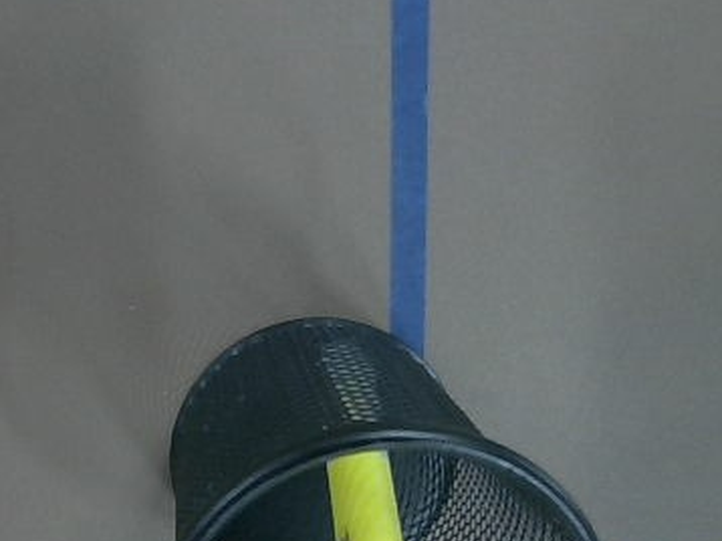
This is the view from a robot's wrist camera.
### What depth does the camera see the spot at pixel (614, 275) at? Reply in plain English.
Relative to the camera, the spot at pixel (614, 275) sits at a depth of 27.3 cm.

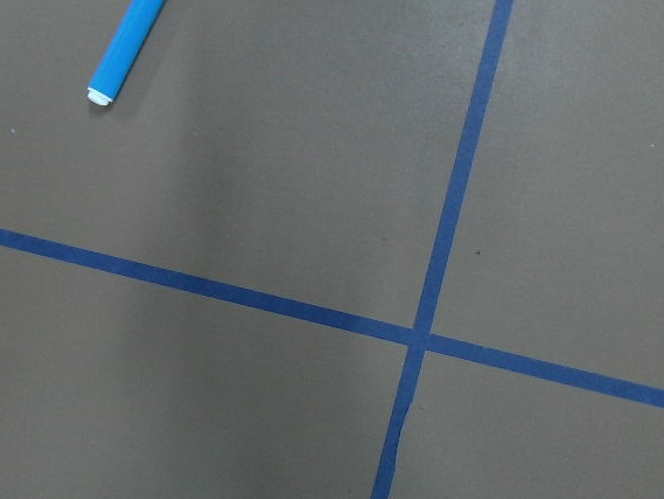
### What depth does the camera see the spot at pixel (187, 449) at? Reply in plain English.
Relative to the camera, the spot at pixel (187, 449) sits at a depth of 31.8 cm.

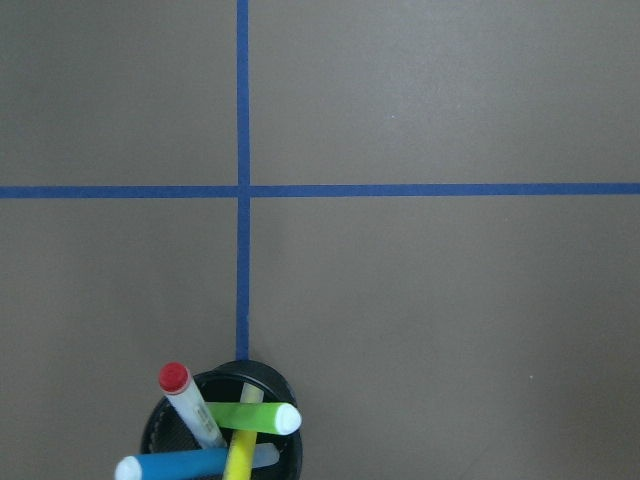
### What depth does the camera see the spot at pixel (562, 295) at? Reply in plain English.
Relative to the camera, the spot at pixel (562, 295) sits at a depth of 37.3 cm.

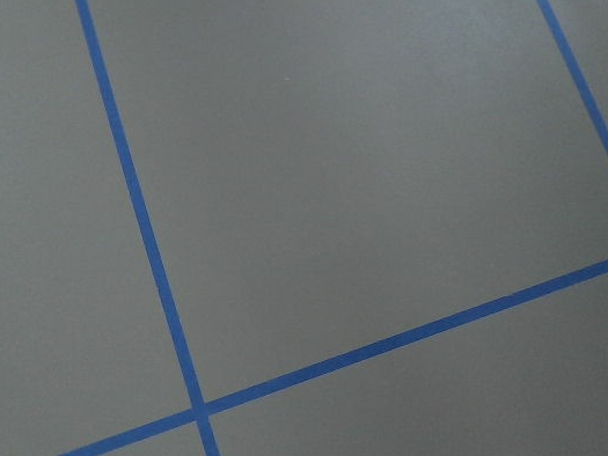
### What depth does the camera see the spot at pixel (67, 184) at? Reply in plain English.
Relative to the camera, the spot at pixel (67, 184) sits at a depth of 45.0 cm.

